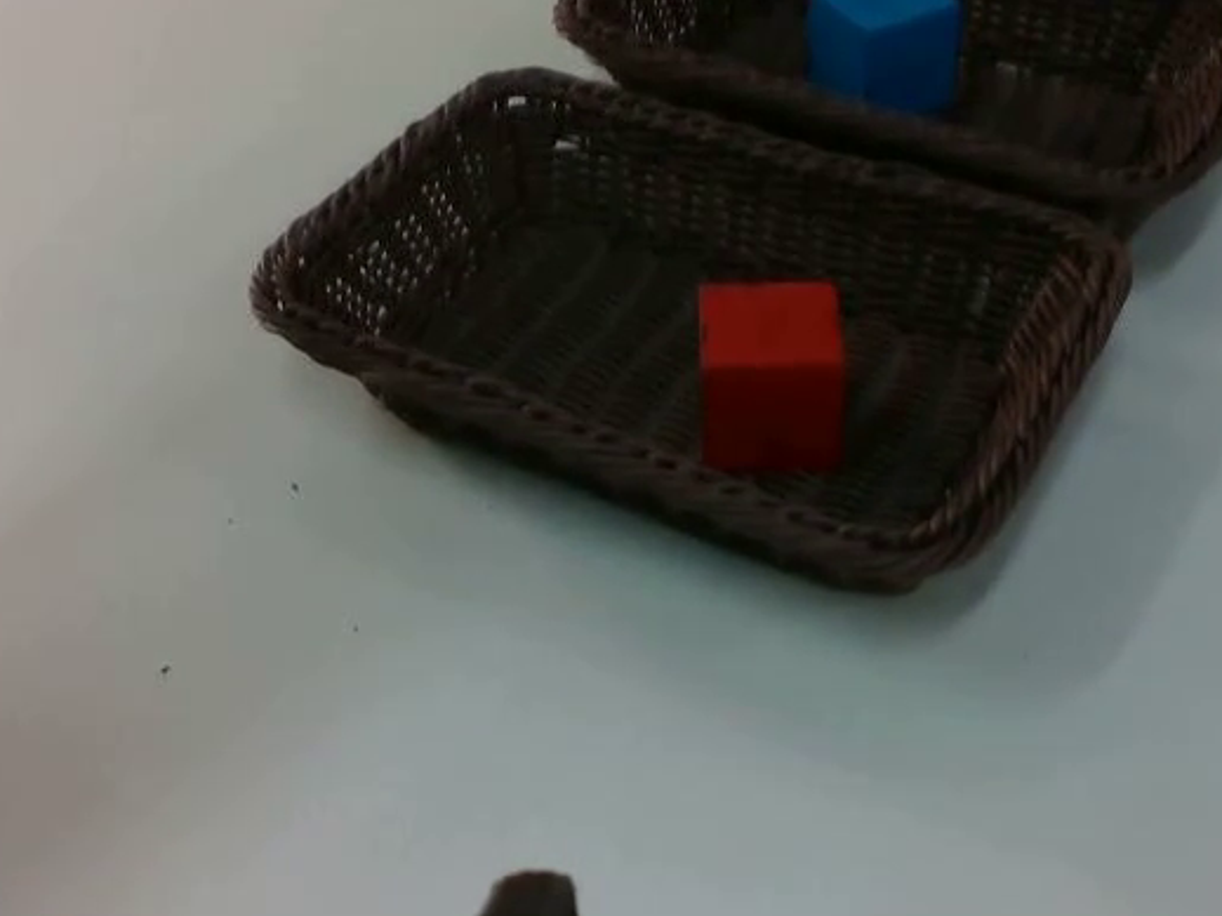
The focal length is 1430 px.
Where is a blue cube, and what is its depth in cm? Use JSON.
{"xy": [884, 34], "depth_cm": 62.3}
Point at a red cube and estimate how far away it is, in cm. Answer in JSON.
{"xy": [773, 373], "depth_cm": 49.2}
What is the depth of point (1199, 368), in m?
0.577
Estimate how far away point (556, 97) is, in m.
0.613
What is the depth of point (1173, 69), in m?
0.665
